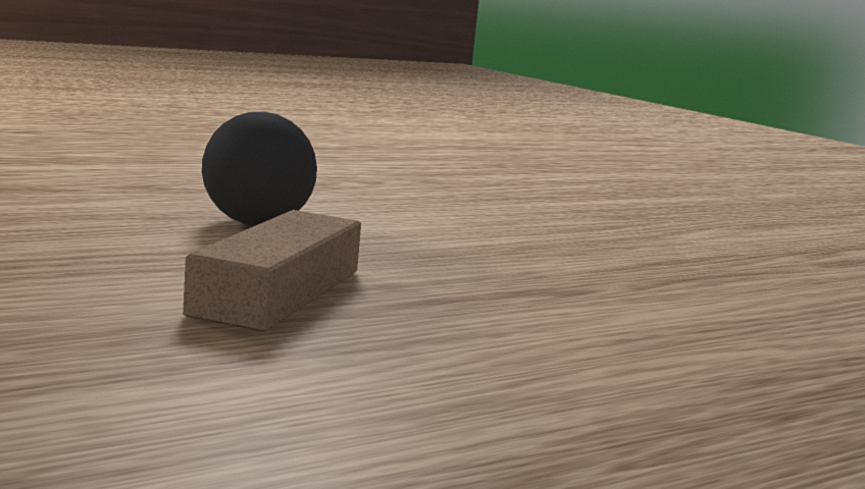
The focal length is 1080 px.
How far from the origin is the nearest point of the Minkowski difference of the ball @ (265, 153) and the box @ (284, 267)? Approx. 2.9 cm.
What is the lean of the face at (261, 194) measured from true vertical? Approx. 14°.
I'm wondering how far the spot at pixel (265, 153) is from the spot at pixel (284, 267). Approx. 9.3 cm.
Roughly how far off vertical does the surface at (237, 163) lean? Approx. 13°.
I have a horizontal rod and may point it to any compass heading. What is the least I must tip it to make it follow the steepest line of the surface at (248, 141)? Approx. 52°.
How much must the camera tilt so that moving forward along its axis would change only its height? Approx. 76°.
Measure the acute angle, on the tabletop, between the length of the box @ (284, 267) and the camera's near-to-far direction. Approx. 15°.
